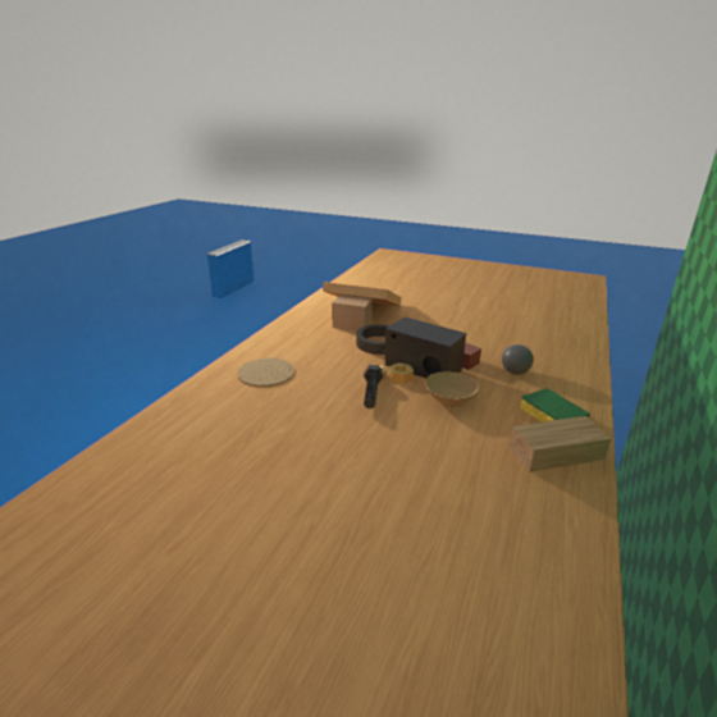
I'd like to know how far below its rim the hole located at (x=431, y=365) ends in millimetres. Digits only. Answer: 20
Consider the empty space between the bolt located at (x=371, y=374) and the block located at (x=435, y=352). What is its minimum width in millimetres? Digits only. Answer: 50
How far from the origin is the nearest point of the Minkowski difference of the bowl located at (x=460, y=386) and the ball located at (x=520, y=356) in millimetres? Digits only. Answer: 98
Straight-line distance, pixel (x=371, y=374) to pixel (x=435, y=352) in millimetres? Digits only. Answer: 119
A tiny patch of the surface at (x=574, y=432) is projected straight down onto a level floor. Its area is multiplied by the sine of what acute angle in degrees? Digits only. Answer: 90
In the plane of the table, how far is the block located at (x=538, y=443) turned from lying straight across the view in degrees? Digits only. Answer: 14
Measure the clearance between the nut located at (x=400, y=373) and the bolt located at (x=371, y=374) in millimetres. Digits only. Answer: 14
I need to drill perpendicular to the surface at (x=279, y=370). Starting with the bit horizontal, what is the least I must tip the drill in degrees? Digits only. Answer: 90
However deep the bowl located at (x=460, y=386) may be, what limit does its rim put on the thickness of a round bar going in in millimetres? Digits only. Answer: 86
